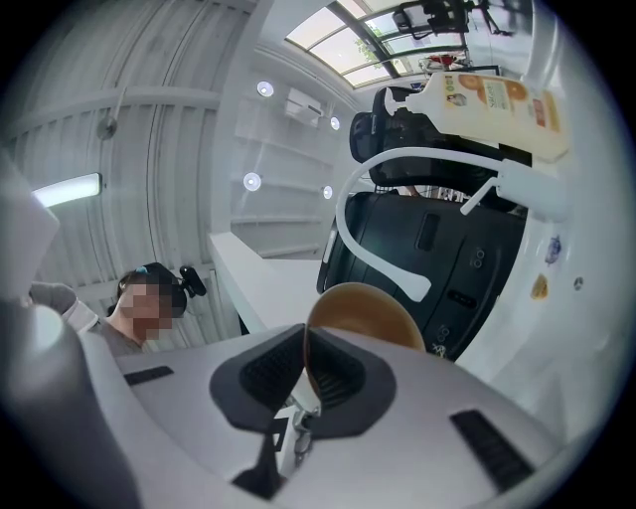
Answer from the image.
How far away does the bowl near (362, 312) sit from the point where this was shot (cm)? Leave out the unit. 14
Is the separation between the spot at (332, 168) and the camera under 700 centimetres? Yes
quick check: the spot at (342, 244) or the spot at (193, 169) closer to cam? spot at (342, 244)
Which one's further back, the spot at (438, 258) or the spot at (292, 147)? spot at (292, 147)
